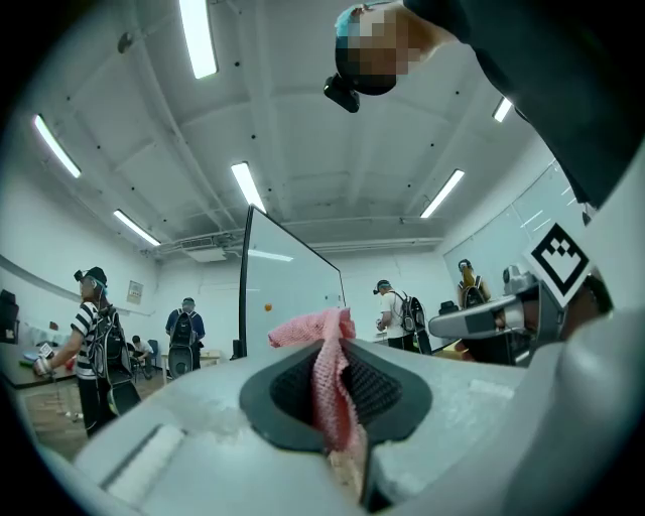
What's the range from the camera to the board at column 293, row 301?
77.3 cm
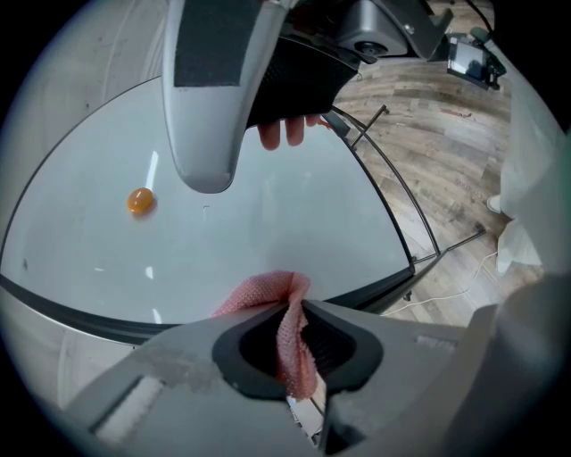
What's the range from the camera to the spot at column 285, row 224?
15.5 cm
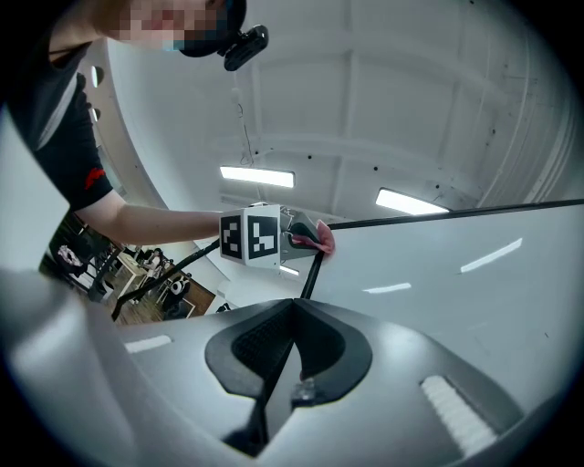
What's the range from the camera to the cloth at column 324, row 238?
29.3 cm
